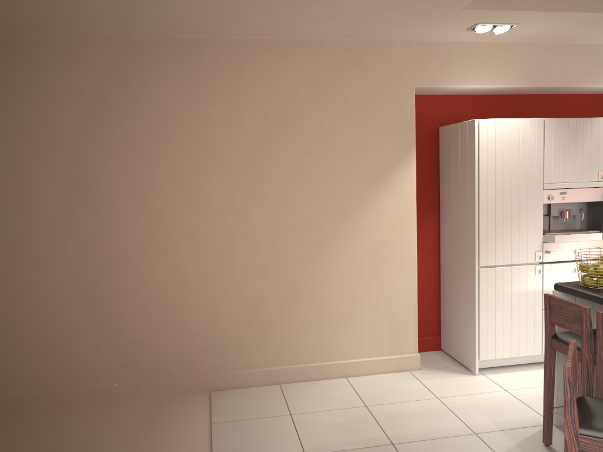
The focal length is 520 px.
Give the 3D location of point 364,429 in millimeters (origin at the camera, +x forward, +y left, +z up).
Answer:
(3753, -451, -1488)

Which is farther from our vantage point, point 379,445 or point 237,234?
point 237,234

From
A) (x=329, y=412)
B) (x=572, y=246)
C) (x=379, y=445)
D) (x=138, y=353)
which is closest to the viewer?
(x=379, y=445)

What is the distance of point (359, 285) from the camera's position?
4719 millimetres

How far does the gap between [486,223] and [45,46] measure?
154 inches

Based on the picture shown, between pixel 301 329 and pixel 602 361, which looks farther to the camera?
pixel 301 329

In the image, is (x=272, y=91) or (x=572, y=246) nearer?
(x=272, y=91)

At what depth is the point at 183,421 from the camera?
4.01 meters

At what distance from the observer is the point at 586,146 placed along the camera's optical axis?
467 cm

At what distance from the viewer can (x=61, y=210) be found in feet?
13.8

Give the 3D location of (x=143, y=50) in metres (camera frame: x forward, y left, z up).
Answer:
(4.23, 1.28, 1.39)

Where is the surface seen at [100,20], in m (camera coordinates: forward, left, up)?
(3.79, 1.45, 1.47)

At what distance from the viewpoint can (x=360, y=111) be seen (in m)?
4.59

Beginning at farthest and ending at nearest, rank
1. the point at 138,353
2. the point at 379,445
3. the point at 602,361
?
the point at 138,353, the point at 379,445, the point at 602,361

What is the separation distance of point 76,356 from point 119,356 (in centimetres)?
35

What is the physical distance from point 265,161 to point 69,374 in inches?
94.7

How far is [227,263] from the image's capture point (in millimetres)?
4488

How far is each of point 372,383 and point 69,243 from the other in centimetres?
282

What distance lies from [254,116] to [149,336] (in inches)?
81.2

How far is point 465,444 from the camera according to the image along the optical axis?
3.51 meters

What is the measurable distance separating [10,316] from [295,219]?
2453mm

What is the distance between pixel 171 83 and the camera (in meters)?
4.29

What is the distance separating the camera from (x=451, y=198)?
4978 millimetres
